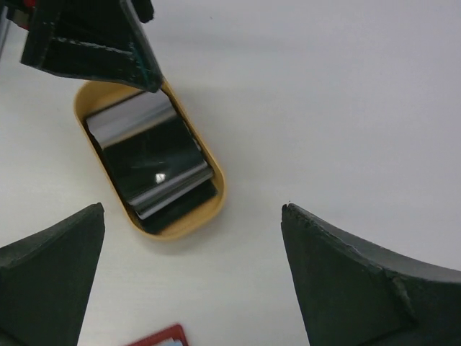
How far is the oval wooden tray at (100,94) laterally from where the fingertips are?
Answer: Approximately 4.1 in left.
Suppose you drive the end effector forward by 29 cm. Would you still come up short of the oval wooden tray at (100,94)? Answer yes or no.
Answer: No
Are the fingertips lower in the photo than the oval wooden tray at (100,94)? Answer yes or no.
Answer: Yes.
